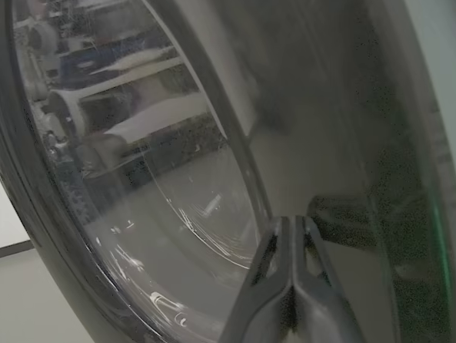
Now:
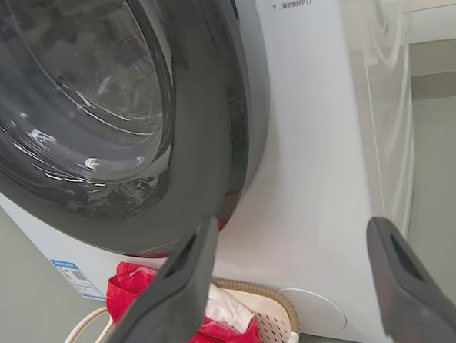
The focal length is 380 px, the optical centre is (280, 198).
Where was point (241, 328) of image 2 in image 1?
out of view
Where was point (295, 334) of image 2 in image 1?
out of view
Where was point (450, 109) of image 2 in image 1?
out of view
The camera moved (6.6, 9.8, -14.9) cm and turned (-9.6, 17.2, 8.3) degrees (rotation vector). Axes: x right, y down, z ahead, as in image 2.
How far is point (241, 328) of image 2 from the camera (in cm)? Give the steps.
Match in image 1: out of view, so can't triangulate
Depth ≈ 51.2 cm
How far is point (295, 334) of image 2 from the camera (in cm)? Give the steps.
Match in image 1: out of view, so can't triangulate
Depth ≈ 43.6 cm
